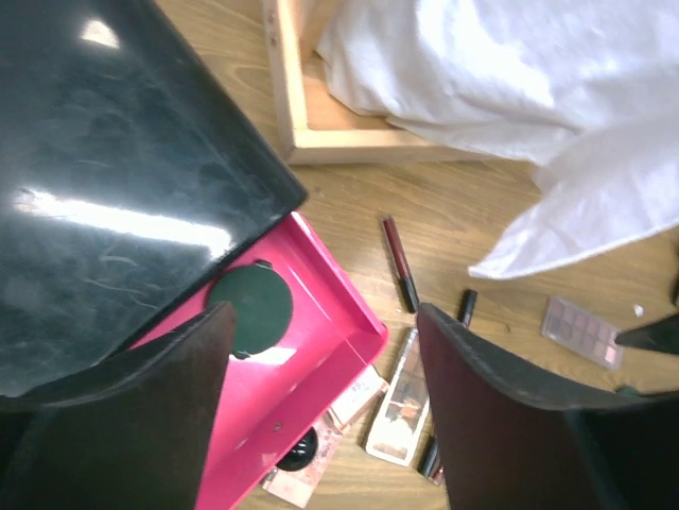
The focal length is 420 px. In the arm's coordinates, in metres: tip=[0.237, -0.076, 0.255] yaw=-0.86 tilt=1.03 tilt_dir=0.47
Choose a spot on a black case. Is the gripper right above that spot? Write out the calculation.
Black case: pixel (117, 182)
Where the gripper would land: (266, 310)
Gap right in the image ≈ -0.077 m
Gap up in the image ≈ 0.057 m
Image right, in the arm's axes = (cos(yaw), sin(yaw)) = (cos(-0.86), sin(-0.86)) = (0.652, -0.758)
Image up, in the arm's axes = (-sin(yaw), cos(yaw)) = (0.758, 0.652)
Move = gap right · image right + gap up · image up = -0.077 · (0.652, -0.758) + 0.057 · (0.758, 0.652) = (-0.007, 0.096) m
Target = tip + move = (0.237, -0.076) + (-0.007, 0.096) = (0.230, 0.020) m
Length of the move = √((-0.007)² + 0.096²) = 0.096 m
Lined up (within 0.02 m)? 0.096 ≥ 0.02, so no
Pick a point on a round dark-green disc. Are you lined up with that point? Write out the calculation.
Round dark-green disc: pixel (250, 309)
Where the gripper would land: (266, 310)
Gap right in the image ≈ -0.009 m
Gap up in the image ≈ 0.001 m
Image right, in the arm's axes = (cos(yaw), sin(yaw)) = (cos(-0.86), sin(-0.86)) = (0.652, -0.758)
Image up, in the arm's axes = (-sin(yaw), cos(yaw)) = (0.758, 0.652)
Move = gap right · image right + gap up · image up = -0.009 · (0.652, -0.758) + 0.001 · (0.758, 0.652) = (-0.005, 0.007) m
Target = tip + move = (0.237, -0.076) + (-0.005, 0.007) = (0.232, -0.069) m
Length of the move = √((-0.005)² + 0.007²) = 0.009 m
Lined up (within 0.02 m)? 0.009 < 0.02, so yes
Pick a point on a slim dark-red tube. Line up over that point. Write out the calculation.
Slim dark-red tube: pixel (400, 261)
Where the gripper would land: (266, 310)
Gap right in the image ≈ 0.160 m
Gap up in the image ≈ 0.047 m
Image right, in the arm's axes = (cos(yaw), sin(yaw)) = (cos(-0.86), sin(-0.86)) = (0.652, -0.758)
Image up, in the arm's axes = (-sin(yaw), cos(yaw)) = (0.758, 0.652)
Move = gap right · image right + gap up · image up = 0.160 · (0.652, -0.758) + 0.047 · (0.758, 0.652) = (0.140, -0.091) m
Target = tip + move = (0.237, -0.076) + (0.140, -0.091) = (0.377, -0.167) m
Length of the move = √(0.140² + (-0.091)²) = 0.167 m
Lined up before the move (within 0.02 m)? 0.167 ≥ 0.02, so no
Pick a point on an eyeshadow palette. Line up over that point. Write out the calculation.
Eyeshadow palette: pixel (404, 395)
Where the gripper would land: (266, 310)
Gap right in the image ≈ 0.165 m
Gap up in the image ≈ -0.087 m
Image right, in the arm's axes = (cos(yaw), sin(yaw)) = (cos(-0.86), sin(-0.86)) = (0.652, -0.758)
Image up, in the arm's axes = (-sin(yaw), cos(yaw)) = (0.758, 0.652)
Move = gap right · image right + gap up · image up = 0.165 · (0.652, -0.758) + (-0.087) · (0.758, 0.652) = (0.042, -0.182) m
Target = tip + move = (0.237, -0.076) + (0.042, -0.182) = (0.279, -0.258) m
Length of the move = √(0.042² + (-0.182)²) = 0.187 m
Lined up before the move (within 0.02 m)? 0.187 ≥ 0.02, so no
